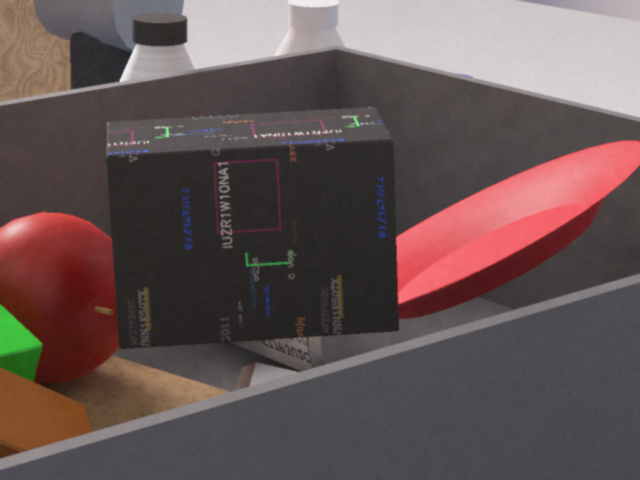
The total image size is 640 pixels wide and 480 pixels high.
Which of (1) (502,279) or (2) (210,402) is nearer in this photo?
(2) (210,402)

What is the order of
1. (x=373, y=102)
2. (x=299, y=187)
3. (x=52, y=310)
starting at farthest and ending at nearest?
(x=373, y=102) → (x=52, y=310) → (x=299, y=187)

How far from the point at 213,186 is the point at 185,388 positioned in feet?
0.45

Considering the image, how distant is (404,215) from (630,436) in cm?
39.1

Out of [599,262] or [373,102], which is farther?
[373,102]

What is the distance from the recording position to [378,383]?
29.37 inches

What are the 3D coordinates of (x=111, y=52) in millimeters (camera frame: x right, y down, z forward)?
(-134, -121, 1420)

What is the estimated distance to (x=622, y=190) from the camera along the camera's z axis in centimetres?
109.6

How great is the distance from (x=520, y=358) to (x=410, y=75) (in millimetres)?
425

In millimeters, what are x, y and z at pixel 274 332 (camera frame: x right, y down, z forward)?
(-19, 38, 898)

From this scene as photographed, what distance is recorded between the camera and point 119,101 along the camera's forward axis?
1143mm

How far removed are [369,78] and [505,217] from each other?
0.21m

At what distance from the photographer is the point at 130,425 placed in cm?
68.2

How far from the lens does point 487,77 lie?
5.64 m

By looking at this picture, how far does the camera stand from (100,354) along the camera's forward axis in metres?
0.97

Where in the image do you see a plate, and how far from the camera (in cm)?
[506, 228], 102.8 cm

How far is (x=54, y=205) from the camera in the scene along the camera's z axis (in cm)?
113.0

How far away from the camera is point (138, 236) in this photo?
88.2 cm
